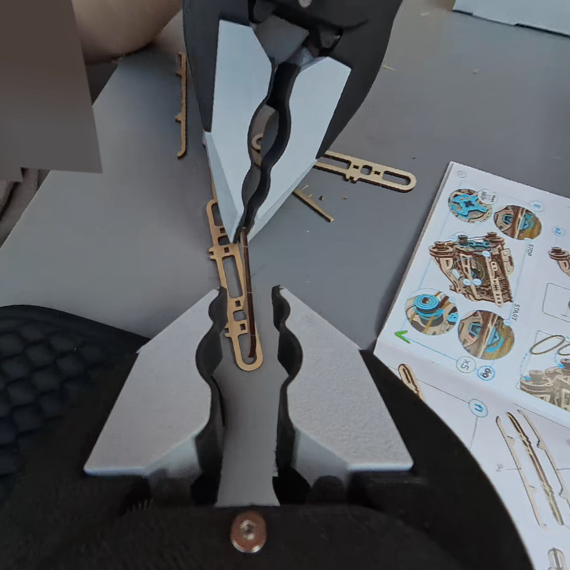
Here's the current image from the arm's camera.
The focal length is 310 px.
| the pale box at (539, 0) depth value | 308 mm. |
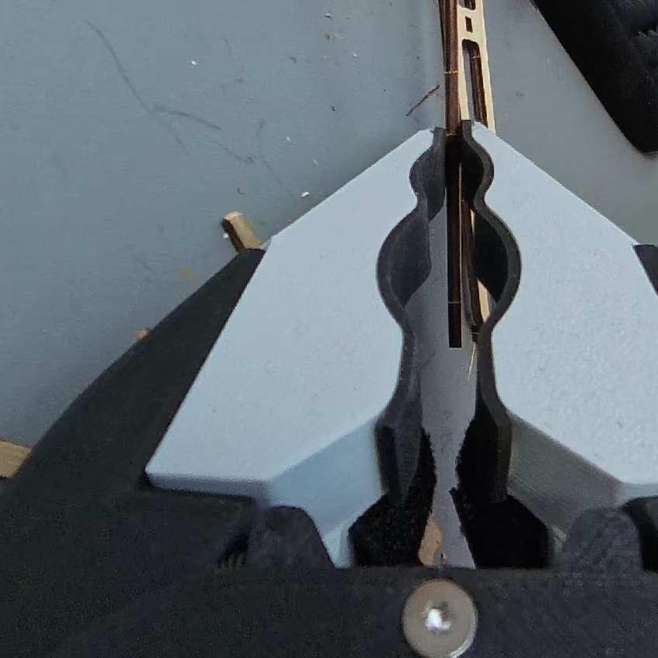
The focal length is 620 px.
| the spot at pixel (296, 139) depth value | 124 mm. |
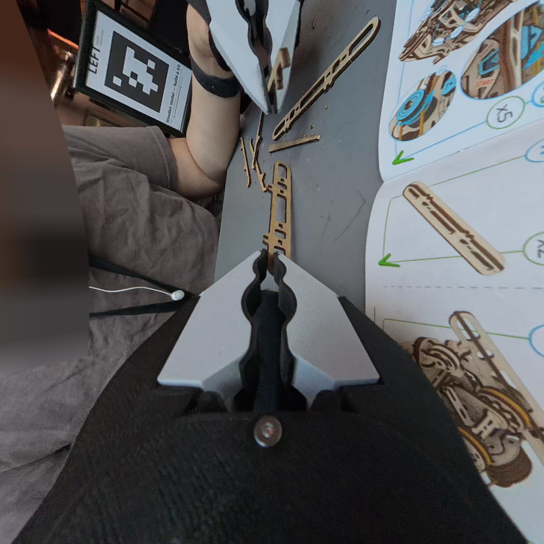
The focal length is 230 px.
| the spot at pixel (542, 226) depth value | 68 mm. |
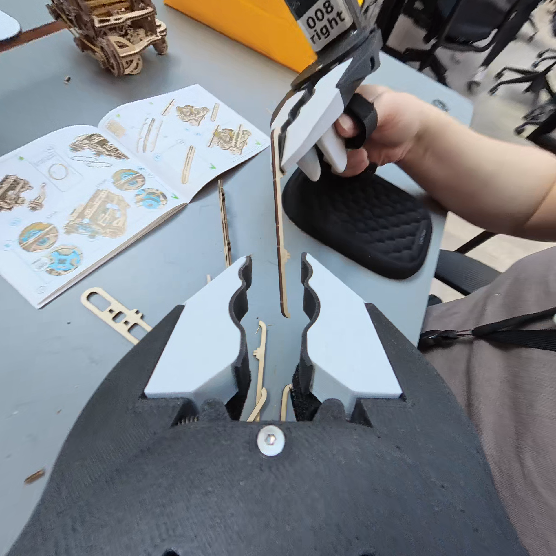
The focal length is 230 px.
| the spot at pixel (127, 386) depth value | 65 mm. |
